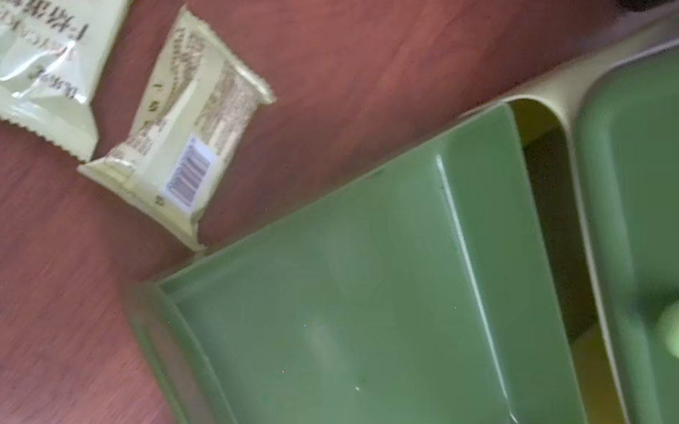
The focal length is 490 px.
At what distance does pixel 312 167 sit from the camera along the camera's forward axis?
0.809 ft

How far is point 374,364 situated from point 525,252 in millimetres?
96

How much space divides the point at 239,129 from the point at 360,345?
0.371 ft

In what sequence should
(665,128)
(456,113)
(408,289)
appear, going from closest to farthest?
(665,128)
(408,289)
(456,113)

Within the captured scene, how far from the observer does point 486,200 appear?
27.7cm

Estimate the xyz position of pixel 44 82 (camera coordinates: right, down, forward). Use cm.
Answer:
(-10.3, -4.2, 16.6)

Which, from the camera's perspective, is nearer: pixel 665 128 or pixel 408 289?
pixel 665 128

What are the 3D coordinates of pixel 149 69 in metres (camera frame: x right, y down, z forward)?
(-0.080, -0.055, 0.206)

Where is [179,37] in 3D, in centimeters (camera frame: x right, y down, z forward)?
(-6.6, -6.5, 20.4)

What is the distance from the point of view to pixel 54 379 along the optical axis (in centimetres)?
17.1

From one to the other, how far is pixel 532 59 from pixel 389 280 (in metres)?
0.178

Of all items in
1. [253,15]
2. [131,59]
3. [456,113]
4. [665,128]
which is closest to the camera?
[665,128]

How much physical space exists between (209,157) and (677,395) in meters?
0.207

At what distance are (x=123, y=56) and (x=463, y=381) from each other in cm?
23.0

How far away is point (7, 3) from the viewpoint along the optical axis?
0.162 meters

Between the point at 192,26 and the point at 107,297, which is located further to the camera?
the point at 192,26

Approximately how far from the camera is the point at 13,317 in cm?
16.5

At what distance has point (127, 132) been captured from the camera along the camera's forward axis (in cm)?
19.7

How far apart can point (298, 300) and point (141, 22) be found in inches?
5.13

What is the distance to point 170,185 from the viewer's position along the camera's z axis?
0.614 feet

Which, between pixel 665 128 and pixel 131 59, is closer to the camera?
pixel 665 128

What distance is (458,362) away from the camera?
0.903 ft

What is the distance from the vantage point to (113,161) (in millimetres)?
178
